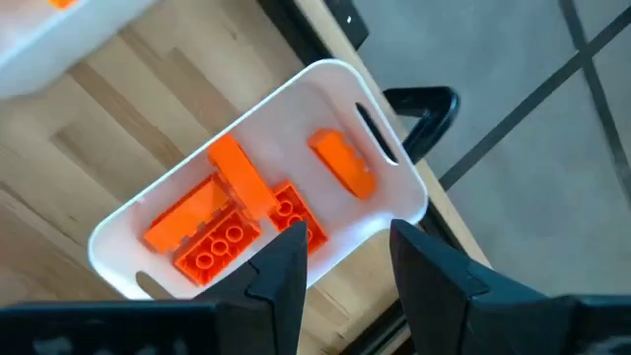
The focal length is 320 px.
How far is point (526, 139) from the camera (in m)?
1.483
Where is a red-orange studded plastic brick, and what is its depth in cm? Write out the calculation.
Pixel: (292, 212)
Endpoints: (279, 230), (309, 209)
Apparent size = sqrt((309 - 279)^2 + (230 - 209)^2) = 37 px
Actual size: about 3.1 cm
Depth = focal length * actual size / apparent size = 320 * 3.1 / 37 = 26.8 cm
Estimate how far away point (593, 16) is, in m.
1.453
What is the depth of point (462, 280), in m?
0.065
